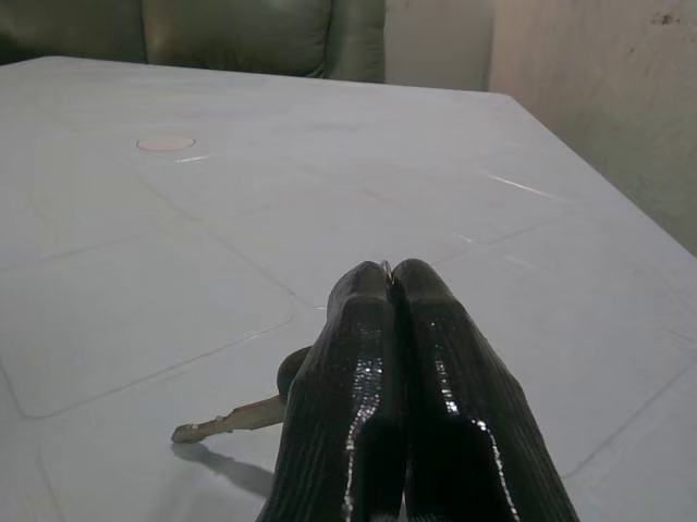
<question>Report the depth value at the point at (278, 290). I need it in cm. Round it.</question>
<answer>About 20 centimeters</answer>
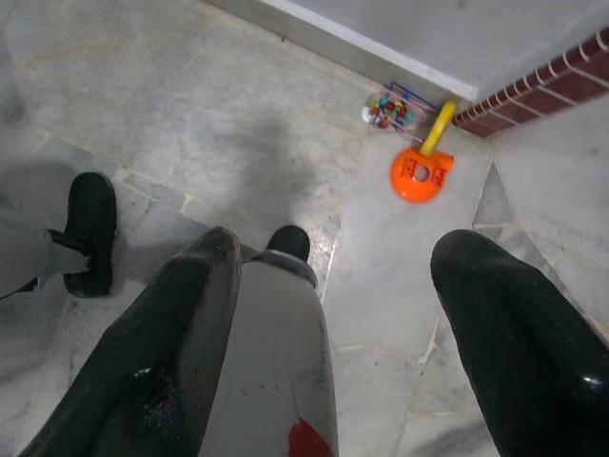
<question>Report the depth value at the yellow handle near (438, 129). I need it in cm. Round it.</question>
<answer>About 53 centimeters</answer>
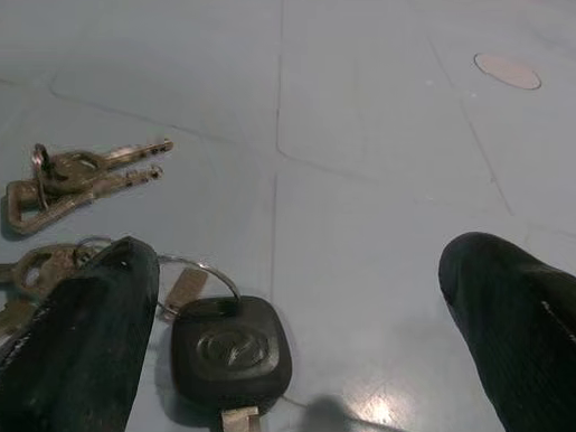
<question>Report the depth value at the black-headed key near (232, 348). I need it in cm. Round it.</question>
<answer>About 12 centimeters</answer>
